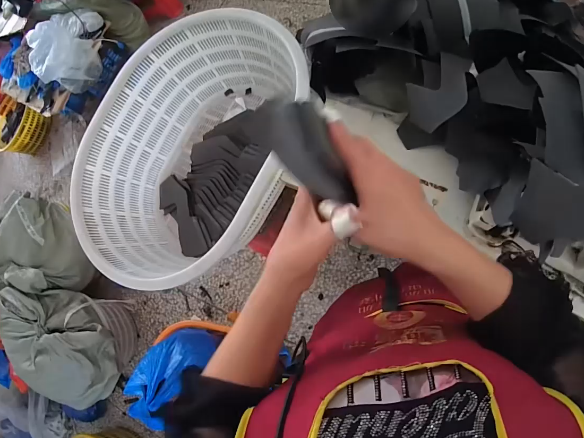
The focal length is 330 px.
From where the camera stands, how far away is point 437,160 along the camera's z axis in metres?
0.559

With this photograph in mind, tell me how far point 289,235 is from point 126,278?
39.9 cm

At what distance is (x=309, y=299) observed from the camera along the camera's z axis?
4.157 feet

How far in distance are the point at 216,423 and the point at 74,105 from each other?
6.979 ft

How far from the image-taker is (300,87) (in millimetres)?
515

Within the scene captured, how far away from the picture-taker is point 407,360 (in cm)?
23.6

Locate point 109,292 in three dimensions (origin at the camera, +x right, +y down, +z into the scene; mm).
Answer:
(-875, 346, 1367)

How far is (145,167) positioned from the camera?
0.785 metres

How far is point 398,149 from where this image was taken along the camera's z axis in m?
0.592

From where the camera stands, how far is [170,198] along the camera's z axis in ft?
2.586

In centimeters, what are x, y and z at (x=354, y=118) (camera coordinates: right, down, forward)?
(12.2, -19.5, 60.5)

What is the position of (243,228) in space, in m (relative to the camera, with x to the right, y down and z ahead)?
(-0.075, 0.015, 0.507)

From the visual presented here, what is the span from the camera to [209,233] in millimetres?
768

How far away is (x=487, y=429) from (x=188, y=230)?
0.745 m

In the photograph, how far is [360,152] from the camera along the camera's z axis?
0.886ft

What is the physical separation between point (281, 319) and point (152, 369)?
0.777m
